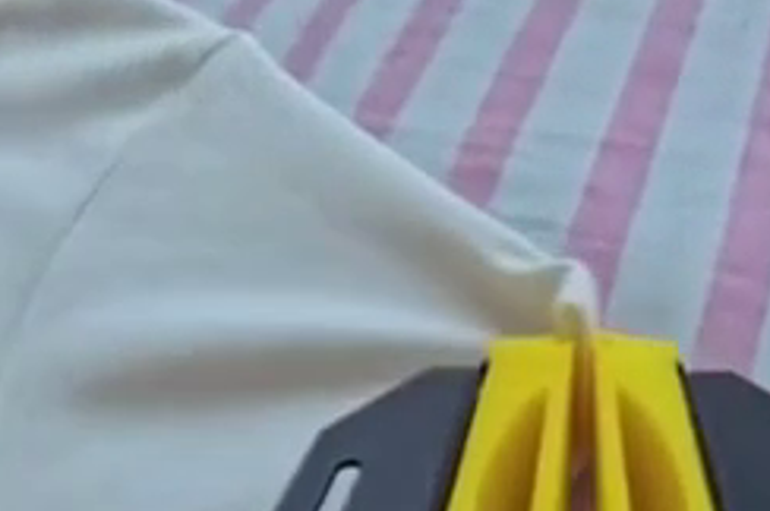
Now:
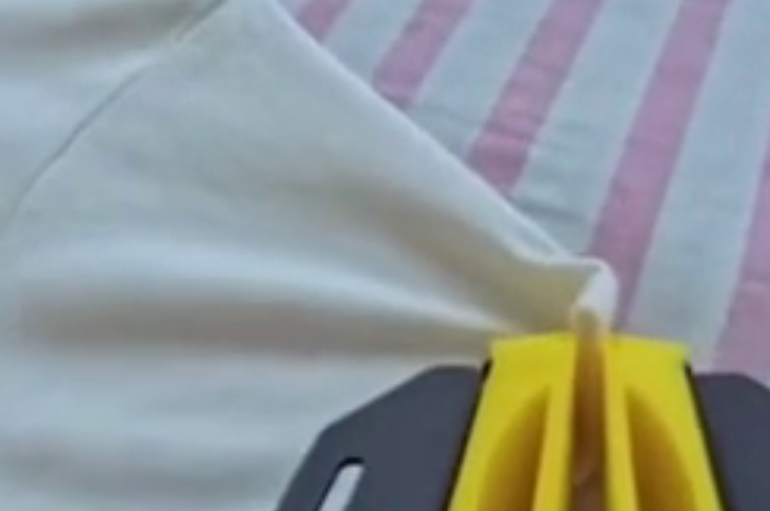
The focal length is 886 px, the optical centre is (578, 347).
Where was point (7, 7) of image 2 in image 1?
[24, 81]
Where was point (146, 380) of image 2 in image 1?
[157, 426]
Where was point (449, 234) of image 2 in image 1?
[421, 264]
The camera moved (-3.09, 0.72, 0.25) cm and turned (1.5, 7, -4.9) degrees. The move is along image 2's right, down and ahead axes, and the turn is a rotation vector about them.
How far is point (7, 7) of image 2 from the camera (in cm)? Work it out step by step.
Same point in image 1: (24, 81)
Lens distortion: too large to triangulate
Estimated depth ≈ 24.7 cm
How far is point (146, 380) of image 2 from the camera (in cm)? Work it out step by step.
Same point in image 1: (157, 426)
Lens distortion: too large to triangulate
Estimated depth ≈ 18.4 cm
